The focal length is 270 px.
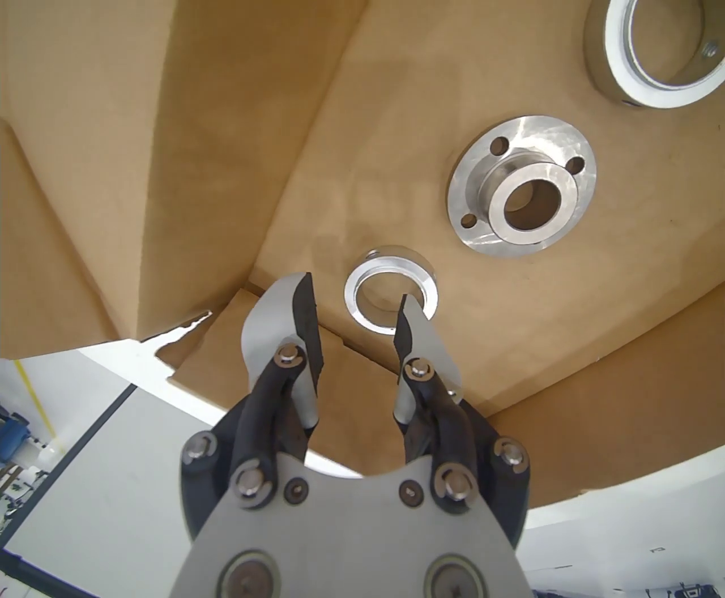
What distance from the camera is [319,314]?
0.174 metres

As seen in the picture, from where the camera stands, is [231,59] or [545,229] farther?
[545,229]

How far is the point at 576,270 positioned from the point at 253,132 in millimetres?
153

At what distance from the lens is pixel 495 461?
0.226ft

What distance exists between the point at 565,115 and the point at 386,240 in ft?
0.280

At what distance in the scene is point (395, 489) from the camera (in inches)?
2.33

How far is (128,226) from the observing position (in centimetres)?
9.2

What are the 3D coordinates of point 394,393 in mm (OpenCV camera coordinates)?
(26, 56, 169)

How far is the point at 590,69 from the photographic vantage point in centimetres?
8.4

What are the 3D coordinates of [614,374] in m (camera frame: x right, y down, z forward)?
(0.147, 0.040, 0.144)

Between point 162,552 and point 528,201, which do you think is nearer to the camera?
point 528,201

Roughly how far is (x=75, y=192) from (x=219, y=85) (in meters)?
0.093

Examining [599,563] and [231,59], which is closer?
[231,59]

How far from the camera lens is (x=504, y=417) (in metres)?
0.191

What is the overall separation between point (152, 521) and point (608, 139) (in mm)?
655

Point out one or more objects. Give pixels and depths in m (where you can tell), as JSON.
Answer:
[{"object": "flanged hub", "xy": [472, 193], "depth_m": 0.109}, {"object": "small ring", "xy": [386, 260]}]

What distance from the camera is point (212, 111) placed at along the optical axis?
0.253 feet

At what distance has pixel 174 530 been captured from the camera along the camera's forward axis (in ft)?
1.316
